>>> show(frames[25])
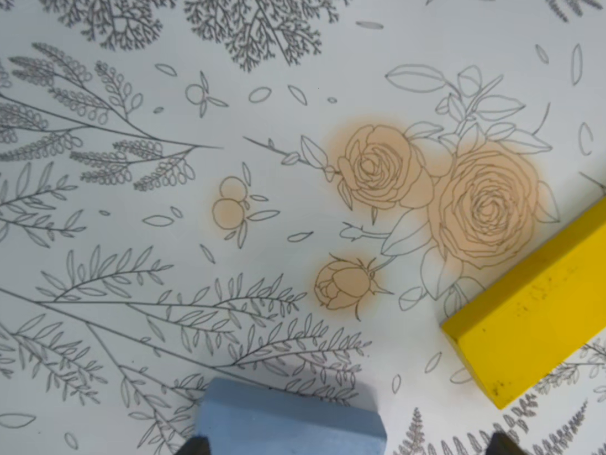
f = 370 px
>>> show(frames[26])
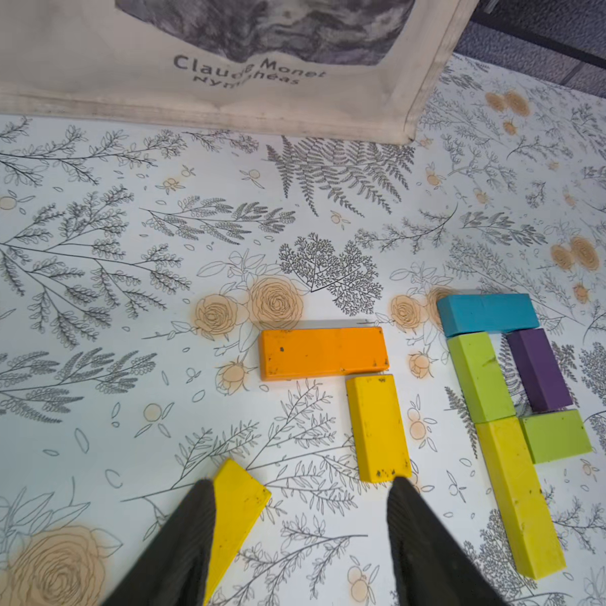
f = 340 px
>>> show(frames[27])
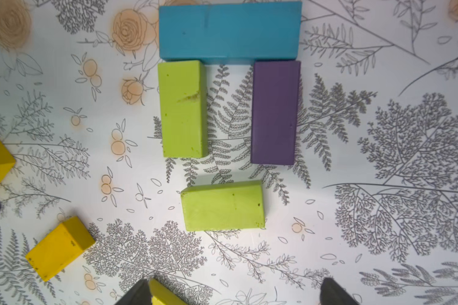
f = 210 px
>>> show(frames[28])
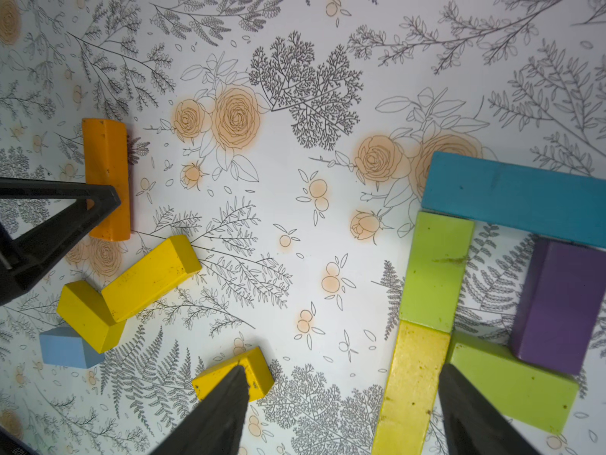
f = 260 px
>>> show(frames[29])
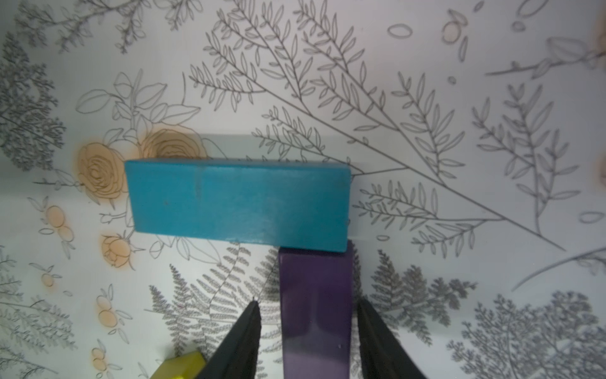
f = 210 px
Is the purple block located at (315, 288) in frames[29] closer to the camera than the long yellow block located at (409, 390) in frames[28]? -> yep
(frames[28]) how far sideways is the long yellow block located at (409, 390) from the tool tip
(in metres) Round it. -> right 0.04 m
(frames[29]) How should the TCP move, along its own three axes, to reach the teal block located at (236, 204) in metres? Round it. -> left 0.03 m; up 0.05 m; forward 0.01 m
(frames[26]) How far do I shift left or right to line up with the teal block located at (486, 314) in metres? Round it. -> right 0.15 m
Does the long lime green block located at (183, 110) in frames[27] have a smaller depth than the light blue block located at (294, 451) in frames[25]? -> nope
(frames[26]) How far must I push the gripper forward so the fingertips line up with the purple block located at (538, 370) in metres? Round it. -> around 0.16 m
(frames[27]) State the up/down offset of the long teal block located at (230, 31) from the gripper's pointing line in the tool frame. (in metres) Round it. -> up 0.10 m
